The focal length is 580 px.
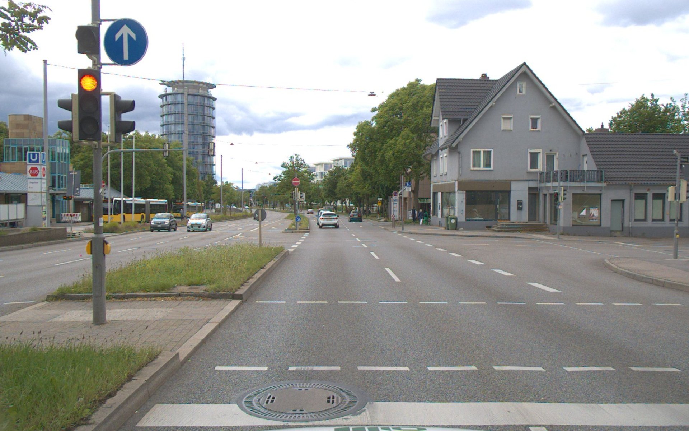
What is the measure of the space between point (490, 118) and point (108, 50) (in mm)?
39136

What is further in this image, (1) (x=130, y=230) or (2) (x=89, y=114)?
(1) (x=130, y=230)

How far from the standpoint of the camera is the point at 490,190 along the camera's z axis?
44083 mm

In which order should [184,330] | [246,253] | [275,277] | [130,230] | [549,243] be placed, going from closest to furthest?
1. [184,330]
2. [275,277]
3. [246,253]
4. [549,243]
5. [130,230]

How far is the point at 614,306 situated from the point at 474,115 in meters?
35.9

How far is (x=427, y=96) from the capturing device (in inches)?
2372

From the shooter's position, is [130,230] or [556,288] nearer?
[556,288]

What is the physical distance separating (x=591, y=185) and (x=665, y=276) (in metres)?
28.0

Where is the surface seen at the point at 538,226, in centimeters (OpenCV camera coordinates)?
(1384, 102, 4254)

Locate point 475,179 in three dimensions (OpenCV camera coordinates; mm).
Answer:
(9461, -2363, 43841)

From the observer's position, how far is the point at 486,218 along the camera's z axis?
44086mm

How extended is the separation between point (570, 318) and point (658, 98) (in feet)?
159

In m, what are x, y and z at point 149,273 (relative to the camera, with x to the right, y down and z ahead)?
(-3.75, 1.09, 10.86)

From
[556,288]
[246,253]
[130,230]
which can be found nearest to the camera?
[556,288]

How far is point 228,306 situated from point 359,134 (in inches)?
2145

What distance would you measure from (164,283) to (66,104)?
3.64 meters

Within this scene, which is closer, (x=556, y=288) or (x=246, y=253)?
(x=556, y=288)

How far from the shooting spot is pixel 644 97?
5070 centimetres

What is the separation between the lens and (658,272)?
47.4 feet

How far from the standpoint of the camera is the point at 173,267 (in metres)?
11.9

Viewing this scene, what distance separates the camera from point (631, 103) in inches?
2067

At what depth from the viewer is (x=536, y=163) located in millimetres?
44990

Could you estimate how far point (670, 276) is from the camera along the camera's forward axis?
13.5 metres
